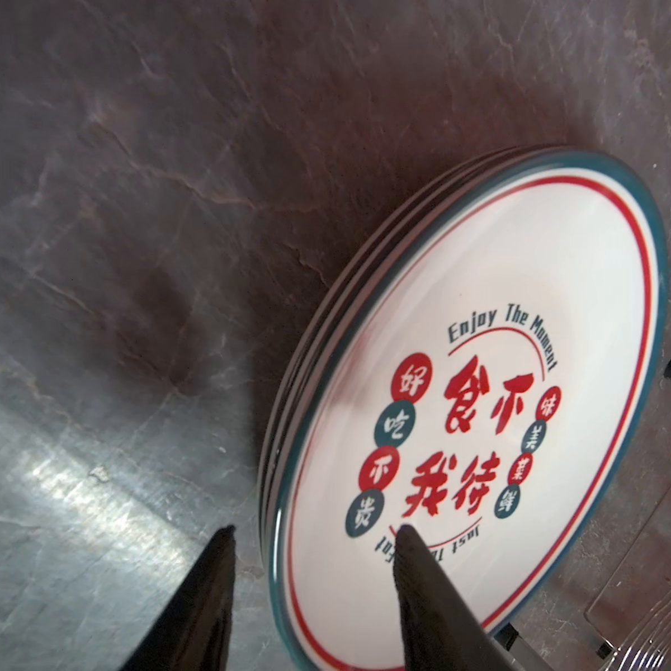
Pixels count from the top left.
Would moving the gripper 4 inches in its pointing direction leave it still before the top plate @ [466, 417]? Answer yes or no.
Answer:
No
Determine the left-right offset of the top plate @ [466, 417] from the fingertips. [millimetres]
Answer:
61 millimetres right
